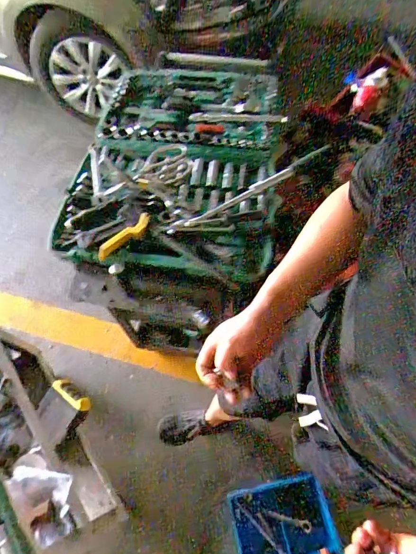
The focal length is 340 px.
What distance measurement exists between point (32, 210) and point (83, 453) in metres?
1.017

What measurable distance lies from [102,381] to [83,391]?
72 mm

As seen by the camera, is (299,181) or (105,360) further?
(105,360)

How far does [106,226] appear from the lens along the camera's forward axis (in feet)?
2.159

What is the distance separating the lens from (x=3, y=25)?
4.980 ft

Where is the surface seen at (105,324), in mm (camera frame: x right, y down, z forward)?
(-426, 198, 1399)

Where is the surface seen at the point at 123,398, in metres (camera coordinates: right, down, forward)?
(-0.309, 0.445, 1.229)

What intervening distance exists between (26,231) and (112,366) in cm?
73.4

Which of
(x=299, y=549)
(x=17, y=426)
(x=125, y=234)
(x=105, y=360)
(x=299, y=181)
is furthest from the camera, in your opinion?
(x=105, y=360)

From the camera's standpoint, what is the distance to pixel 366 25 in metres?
0.792

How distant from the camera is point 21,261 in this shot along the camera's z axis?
1.542 m

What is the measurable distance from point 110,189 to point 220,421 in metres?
0.778

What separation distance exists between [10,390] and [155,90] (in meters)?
0.837

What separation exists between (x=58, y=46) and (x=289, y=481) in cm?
171.1

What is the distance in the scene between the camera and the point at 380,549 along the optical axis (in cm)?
40.1

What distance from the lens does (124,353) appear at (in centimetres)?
129.7

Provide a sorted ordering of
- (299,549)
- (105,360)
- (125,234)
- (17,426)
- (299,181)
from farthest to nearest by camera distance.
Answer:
(105,360) → (299,549) → (17,426) → (299,181) → (125,234)

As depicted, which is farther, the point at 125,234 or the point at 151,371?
the point at 151,371

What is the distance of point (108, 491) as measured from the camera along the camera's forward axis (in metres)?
1.013

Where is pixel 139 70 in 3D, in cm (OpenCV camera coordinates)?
(-17.0, -51.3, 83.5)

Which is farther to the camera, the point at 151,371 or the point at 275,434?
the point at 151,371

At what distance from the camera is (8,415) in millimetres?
881

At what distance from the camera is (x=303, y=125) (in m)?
0.784
